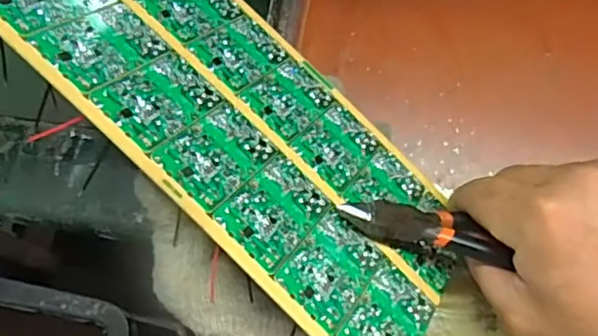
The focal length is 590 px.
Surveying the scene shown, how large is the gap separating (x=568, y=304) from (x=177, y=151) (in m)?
0.19

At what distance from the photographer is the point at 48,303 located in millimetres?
442

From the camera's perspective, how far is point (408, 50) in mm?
427

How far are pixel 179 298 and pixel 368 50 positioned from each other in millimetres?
233

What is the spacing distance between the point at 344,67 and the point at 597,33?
0.18 meters

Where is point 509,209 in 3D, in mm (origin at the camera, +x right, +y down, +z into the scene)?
(95, 19, 267)

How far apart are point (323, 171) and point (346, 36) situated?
0.505 feet

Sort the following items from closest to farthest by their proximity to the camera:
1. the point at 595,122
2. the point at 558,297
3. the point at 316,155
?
the point at 558,297
the point at 316,155
the point at 595,122

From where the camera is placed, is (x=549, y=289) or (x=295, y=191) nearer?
(x=549, y=289)

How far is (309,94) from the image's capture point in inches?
13.83

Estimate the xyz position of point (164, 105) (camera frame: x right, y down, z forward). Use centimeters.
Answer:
(-6.5, -3.0, 28.4)

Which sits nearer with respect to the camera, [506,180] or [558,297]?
[558,297]

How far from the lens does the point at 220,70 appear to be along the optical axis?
321mm

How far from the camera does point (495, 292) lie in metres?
0.29

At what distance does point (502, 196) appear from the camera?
0.28 meters

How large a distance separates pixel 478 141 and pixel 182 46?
21.6cm

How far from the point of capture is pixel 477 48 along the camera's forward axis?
0.42 metres

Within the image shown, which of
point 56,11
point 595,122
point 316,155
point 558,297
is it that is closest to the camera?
point 558,297

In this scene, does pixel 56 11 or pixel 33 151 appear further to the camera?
pixel 33 151

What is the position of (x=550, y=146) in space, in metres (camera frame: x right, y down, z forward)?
(0.176, -0.015, 0.413)

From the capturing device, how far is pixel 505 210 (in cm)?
26.9

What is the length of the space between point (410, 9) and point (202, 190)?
9.62 inches

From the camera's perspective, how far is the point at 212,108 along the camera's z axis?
30.1cm
